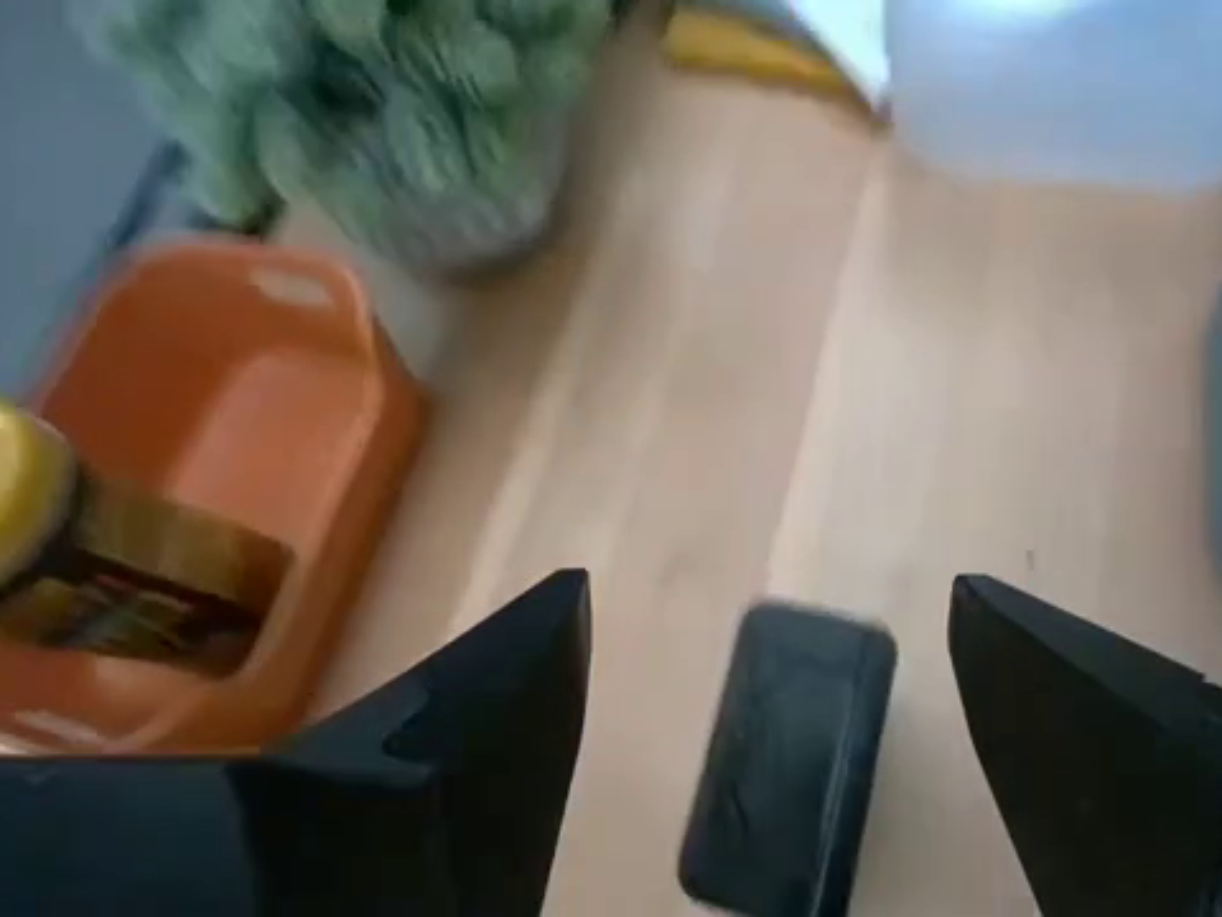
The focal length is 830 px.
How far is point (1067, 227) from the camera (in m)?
0.281
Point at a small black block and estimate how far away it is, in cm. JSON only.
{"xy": [793, 755], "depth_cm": 15.3}
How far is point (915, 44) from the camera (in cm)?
24.2
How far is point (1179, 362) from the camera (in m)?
0.255
